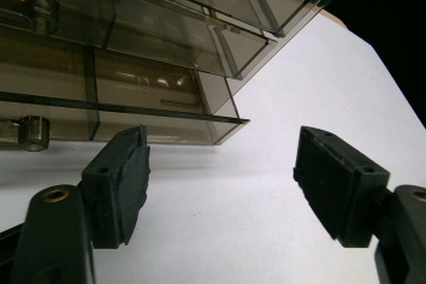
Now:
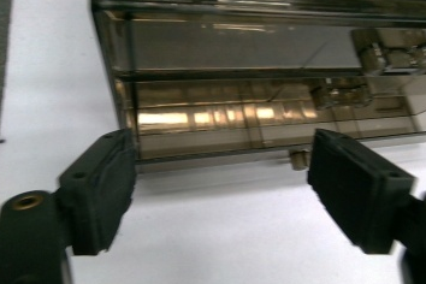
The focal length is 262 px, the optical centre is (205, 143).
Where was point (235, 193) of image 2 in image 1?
out of view
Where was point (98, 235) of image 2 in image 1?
on the gripper
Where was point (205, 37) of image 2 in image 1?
out of view
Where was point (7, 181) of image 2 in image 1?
out of view
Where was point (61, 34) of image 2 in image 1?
out of view
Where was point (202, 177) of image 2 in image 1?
out of view
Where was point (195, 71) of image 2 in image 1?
out of view
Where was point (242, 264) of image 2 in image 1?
out of view
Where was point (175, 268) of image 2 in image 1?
out of view
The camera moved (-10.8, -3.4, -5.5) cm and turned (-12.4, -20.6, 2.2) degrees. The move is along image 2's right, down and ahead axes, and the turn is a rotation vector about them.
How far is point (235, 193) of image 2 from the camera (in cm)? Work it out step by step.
Same point in image 1: out of view, so can't triangulate
Depth by eye ~ 16.8 cm
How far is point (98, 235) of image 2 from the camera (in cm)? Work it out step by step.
Same point in image 1: it moves with the camera, so can't triangulate
Depth by eye ~ 7.0 cm
